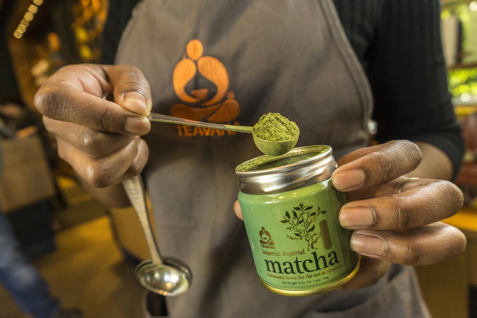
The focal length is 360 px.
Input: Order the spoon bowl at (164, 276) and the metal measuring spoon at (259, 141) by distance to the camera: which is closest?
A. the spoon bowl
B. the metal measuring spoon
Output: B
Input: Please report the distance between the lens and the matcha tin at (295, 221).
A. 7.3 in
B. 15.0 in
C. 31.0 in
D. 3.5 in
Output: A
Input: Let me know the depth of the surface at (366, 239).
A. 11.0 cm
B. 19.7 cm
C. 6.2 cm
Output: B
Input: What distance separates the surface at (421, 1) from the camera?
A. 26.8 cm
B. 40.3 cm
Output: A
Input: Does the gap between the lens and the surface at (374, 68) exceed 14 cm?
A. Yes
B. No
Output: A
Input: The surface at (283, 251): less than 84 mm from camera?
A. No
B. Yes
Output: A
